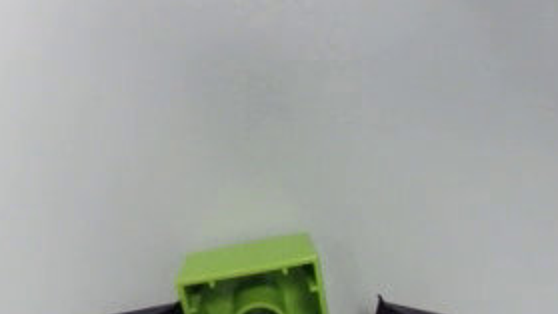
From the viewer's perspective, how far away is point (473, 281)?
12.2 centimetres

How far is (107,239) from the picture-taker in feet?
0.375

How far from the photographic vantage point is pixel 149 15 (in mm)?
108

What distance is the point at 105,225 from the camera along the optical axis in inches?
4.48

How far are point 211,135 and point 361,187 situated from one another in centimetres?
4.1

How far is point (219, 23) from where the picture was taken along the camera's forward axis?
0.110 meters

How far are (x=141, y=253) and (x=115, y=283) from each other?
0.012 m

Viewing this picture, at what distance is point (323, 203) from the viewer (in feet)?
0.381

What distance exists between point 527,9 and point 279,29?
0.238 ft

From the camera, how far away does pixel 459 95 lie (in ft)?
0.377

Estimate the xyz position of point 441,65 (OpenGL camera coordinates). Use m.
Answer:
(0.043, 0.025, -0.114)

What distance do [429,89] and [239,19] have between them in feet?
0.171

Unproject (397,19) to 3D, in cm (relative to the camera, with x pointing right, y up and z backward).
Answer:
(3.1, 3.6, -11.2)

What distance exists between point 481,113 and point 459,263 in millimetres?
43

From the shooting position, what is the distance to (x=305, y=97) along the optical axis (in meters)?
0.113

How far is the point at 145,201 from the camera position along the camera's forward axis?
0.373 feet

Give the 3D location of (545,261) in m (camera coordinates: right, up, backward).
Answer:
(0.084, -0.031, -0.122)

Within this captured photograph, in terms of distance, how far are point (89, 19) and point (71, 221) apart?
5.4 centimetres
